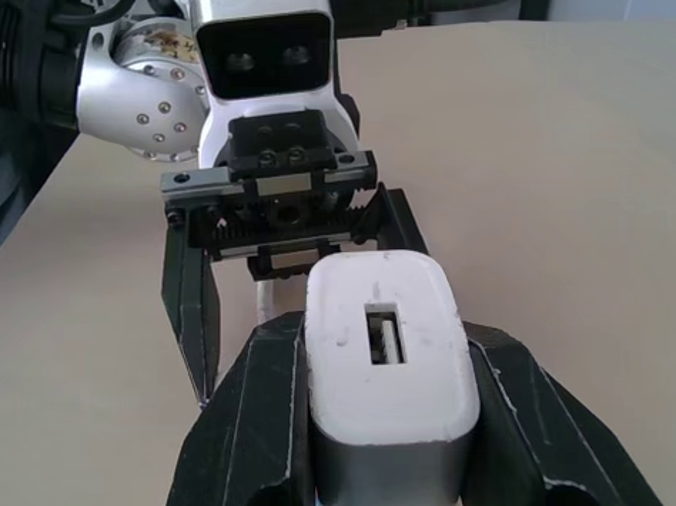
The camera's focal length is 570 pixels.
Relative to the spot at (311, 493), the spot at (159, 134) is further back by 205 mm.
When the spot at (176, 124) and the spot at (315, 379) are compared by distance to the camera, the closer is the spot at (315, 379).
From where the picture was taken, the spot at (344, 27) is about 186 mm away.
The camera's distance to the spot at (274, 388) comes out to 69 mm.
